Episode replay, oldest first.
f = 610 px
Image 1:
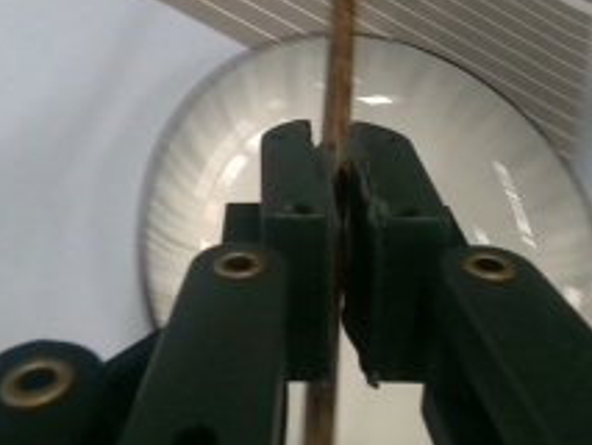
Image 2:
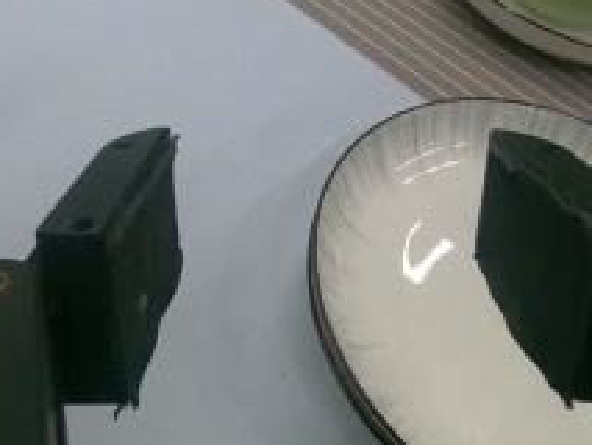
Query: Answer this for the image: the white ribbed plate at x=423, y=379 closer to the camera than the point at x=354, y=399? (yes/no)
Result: No.
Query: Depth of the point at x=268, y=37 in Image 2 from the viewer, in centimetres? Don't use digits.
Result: Thirty-four centimetres.
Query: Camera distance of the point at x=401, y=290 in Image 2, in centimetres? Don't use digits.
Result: Twenty-four centimetres.
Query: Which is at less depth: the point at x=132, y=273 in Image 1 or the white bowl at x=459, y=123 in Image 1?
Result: The point at x=132, y=273 in Image 1.
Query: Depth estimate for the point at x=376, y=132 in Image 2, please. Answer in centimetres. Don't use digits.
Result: Twenty-five centimetres.
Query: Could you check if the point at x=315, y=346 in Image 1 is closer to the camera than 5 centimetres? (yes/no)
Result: No.
